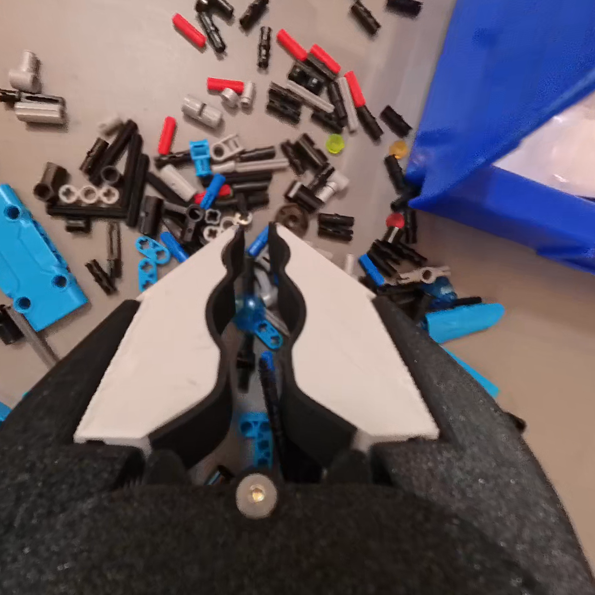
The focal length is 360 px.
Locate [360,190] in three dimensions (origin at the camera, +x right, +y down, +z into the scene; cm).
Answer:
(2.8, -5.2, 16.8)

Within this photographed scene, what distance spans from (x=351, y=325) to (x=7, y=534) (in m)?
0.071

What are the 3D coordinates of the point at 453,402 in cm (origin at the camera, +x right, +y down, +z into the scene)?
(2.9, 1.9, 7.5)

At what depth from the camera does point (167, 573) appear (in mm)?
46

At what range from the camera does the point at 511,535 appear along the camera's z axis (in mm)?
58

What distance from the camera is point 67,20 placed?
13.0 cm

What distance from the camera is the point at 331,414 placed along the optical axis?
0.070 m

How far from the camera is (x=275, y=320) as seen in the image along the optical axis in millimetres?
162

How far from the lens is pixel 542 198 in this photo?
0.132m

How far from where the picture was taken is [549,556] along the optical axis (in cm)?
5.6

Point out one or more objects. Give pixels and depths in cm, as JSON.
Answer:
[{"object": "blue bin", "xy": [529, 68], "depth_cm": 9.6}]

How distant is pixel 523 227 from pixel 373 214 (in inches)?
2.29

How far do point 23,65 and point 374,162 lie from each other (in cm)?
15.2

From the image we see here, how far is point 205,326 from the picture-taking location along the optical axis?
0.279ft

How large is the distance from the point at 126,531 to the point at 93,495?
11mm
